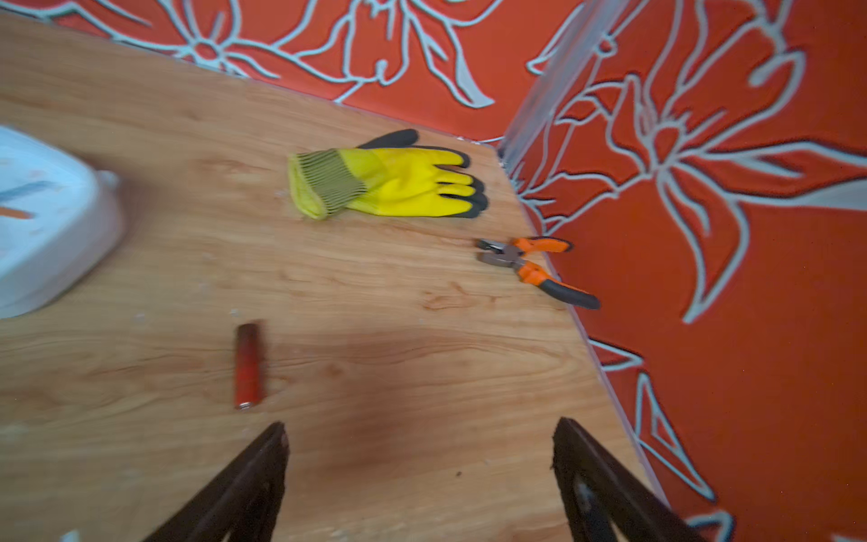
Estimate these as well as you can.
from the fingertips, is the red battery under 8 inches away
(1) No
(2) Yes
Answer:
(2)
